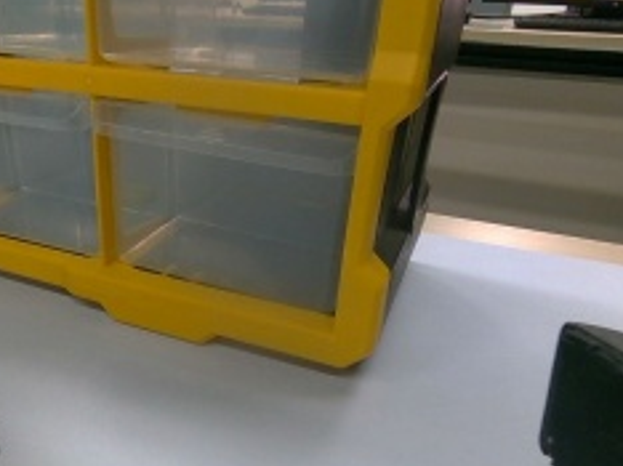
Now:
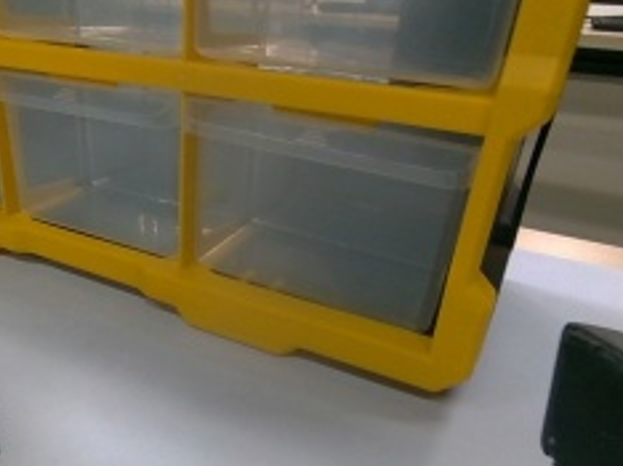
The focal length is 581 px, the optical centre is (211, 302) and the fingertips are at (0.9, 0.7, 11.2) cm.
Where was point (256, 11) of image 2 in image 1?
[164, 16]
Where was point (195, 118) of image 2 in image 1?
[105, 120]
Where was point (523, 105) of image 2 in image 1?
[390, 96]
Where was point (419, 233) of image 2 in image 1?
[319, 220]
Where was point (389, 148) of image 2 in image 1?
[281, 141]
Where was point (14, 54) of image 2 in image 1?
out of view
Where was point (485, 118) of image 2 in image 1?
[360, 109]
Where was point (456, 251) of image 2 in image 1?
[347, 234]
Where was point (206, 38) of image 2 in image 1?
[111, 43]
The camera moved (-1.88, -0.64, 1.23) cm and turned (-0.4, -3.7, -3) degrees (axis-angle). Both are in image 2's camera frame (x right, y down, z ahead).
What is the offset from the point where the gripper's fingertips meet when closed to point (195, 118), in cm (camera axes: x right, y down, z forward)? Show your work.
Match in image 1: (105, 120)
Lens distortion: small
Without the rotation = (105, 120) rotated by (0.4, 3.7, 3) degrees = (153, 113)
Disparity in x = 153 - 195 = -42 px
Pixels from centre = 153 - 211 = -58 px
Depth = (focal length * move right - pixels from centre * move ahead) / disparity = (581 * (-1.88) - (-58) * 1.23) / (-42) = (-1092.28 - (-71.34)) / (-42) = -1020.94 / (-42) = 24.3 cm
Right of the camera = (x - centre x) * depth / focal length = (195 - 211) * 24.3 / 581 = -0.7 cm
Down from the camera = (y - centre y) * depth / focal length = (118 - 302) * 24.3 / 581 = -7.7 cm
From the fingertips = (right, down, depth) - fingertips = (-0.7, -7.7, 24.3) - (0.9, 0.7, 11.2) = (-1.6, -8.4, 13.1) cm
If I closed now, would that point be between the fingertips? no
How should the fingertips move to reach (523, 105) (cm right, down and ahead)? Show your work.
Match in image 1: (390, 96)
Lens distortion: small
Without the rotation = (390, 96) rotated by (0.4, 3.7, 3) degrees = (444, 98)
Disparity in x = 444 - 523 = -79 px
Pixels from centre = 444 - 211 = 233 px
Depth = (focal length * move right - pixels from centre * move ahead) / disparity = (581 * (-1.88) - 233 * 1.23) / (-79) = (-1092.28 - 286.59) / (-79) = -1378.87 / (-79) = 17.5 cm
Right of the camera = (x - centre x) * depth / focal length = (523 - 211) * 17.5 / 581 = 9.4 cm
Down from the camera = (y - centre y) * depth / focal length = (105 - 302) * 17.5 / 581 = -5.9 cm
From the fingertips = (right, down, depth) - fingertips = (9.4, -5.9, 17.5) - (0.9, 0.7, 11.2) = (8.5, -6.6, 6.3) cm
If I closed now, would that point be between the fingertips? no
